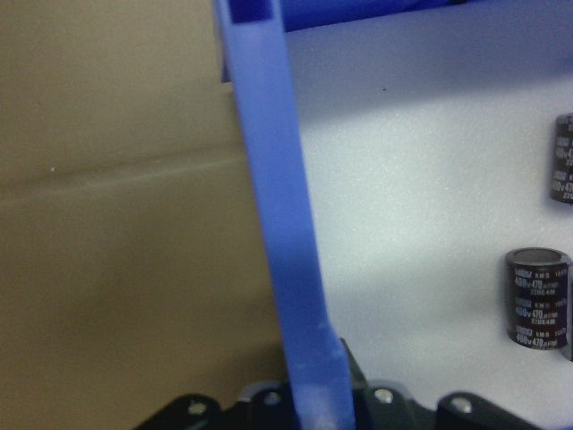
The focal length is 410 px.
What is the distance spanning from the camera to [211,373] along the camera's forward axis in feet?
0.77

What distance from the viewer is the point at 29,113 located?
7.81 inches

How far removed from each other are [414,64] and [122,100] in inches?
5.68

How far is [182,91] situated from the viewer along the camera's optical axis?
20.4 cm

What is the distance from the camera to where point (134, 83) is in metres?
0.20

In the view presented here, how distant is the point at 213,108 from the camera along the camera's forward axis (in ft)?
0.68

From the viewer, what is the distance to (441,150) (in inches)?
8.45

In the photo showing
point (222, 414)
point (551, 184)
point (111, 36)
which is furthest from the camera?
point (551, 184)

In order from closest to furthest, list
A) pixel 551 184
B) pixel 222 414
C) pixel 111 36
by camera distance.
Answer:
pixel 222 414, pixel 111 36, pixel 551 184

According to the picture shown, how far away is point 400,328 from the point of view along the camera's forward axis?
0.783 feet

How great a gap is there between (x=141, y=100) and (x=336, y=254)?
0.416ft

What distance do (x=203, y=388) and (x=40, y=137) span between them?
0.520 ft

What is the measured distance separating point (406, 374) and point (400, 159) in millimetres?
114

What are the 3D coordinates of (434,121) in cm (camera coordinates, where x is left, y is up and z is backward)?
(-7.4, 4.7, -21.1)

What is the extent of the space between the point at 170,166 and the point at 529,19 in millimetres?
192

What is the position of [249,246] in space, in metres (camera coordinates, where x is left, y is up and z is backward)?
(0.022, -0.017, -0.222)

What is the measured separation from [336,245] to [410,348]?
0.08m

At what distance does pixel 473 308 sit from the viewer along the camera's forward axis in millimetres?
239

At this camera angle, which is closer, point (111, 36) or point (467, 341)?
point (111, 36)

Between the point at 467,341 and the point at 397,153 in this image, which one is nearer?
the point at 397,153

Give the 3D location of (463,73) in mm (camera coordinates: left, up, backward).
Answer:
(-86, 70, -206)

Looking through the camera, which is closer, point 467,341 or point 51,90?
point 51,90

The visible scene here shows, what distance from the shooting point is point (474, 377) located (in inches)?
9.87
